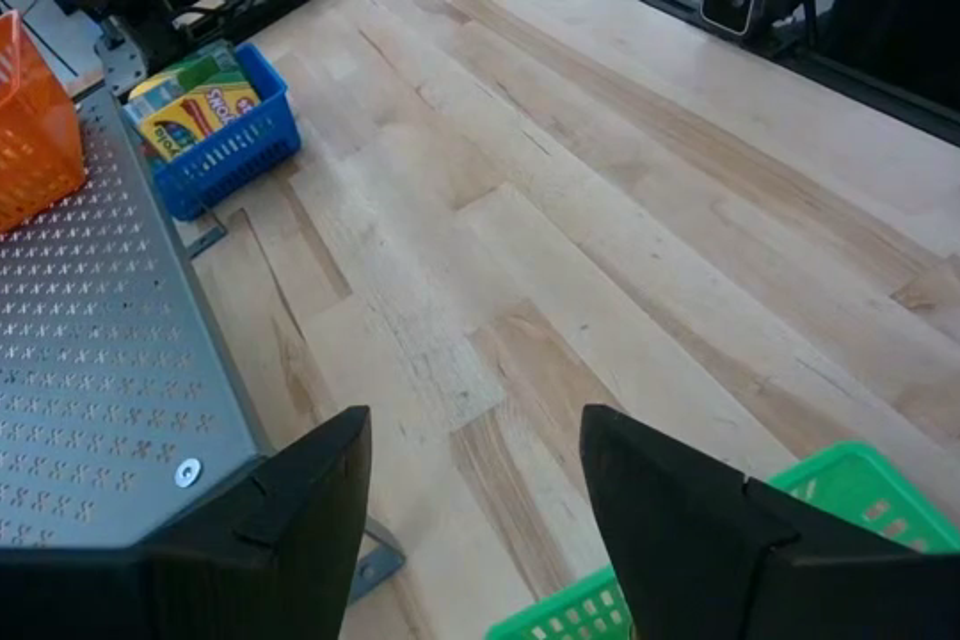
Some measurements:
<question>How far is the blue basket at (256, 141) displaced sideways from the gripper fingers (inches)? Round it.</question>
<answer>left 6 in</answer>
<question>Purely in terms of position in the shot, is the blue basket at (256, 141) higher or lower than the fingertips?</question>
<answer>higher</answer>
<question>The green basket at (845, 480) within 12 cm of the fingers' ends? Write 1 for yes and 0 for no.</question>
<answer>0</answer>
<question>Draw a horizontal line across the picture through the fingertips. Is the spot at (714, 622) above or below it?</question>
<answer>below</answer>
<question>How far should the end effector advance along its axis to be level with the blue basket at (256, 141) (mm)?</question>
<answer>395 mm</answer>
